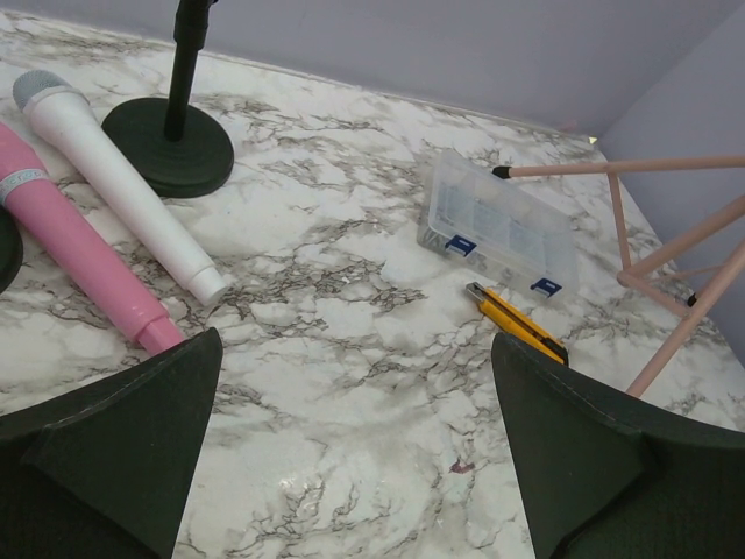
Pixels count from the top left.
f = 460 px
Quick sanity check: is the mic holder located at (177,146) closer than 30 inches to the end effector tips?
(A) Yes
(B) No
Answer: (A) Yes
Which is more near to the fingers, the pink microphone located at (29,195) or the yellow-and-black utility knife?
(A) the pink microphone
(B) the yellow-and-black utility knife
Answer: (A) the pink microphone
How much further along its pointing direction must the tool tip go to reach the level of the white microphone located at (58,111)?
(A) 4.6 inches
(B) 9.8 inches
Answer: (B) 9.8 inches
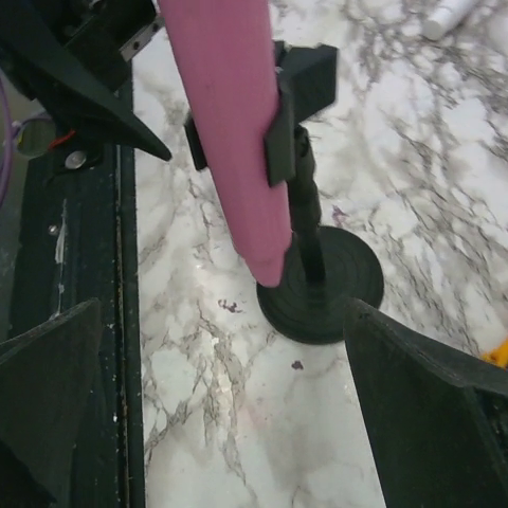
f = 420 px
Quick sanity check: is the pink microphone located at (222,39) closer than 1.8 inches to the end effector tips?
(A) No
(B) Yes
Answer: (A) No
